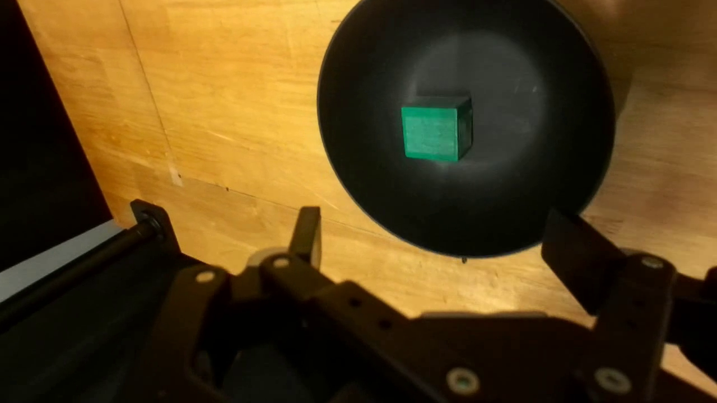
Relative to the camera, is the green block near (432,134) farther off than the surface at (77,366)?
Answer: no
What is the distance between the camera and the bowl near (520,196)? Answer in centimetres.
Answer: The bowl near (520,196) sits about 27.7 centimetres away.
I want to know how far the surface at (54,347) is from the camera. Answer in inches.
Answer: The surface at (54,347) sits about 21.6 inches away.
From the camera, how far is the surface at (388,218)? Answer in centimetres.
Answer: I'd say 30.2 centimetres.
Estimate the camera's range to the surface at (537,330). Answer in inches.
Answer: 3.6 inches from the camera.
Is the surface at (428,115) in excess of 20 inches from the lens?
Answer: no
